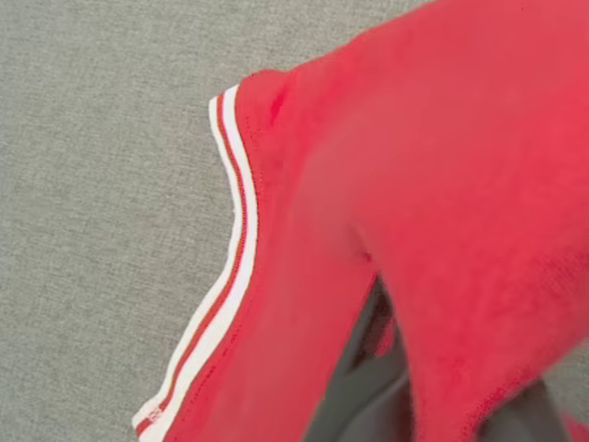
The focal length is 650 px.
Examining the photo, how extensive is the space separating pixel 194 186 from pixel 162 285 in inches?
1.68

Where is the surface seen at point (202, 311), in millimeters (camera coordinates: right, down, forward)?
(-34, 35, 261)

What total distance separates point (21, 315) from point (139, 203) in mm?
75

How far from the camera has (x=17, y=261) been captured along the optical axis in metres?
0.319

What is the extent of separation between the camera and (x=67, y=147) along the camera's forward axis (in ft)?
1.060

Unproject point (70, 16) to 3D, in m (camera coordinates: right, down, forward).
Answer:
(-0.111, -0.103, 0.348)

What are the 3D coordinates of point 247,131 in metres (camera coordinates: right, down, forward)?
(-0.018, -0.035, 0.263)

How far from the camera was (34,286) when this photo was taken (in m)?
0.311

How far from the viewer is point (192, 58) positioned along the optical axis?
0.304 m

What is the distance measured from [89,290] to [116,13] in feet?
0.447

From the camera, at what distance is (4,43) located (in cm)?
36.5

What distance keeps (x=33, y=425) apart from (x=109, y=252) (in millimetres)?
80

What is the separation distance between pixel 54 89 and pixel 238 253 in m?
0.144

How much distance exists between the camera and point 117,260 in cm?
29.3

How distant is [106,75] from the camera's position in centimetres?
32.5

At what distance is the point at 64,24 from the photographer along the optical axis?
1.143 ft

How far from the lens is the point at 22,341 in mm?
308
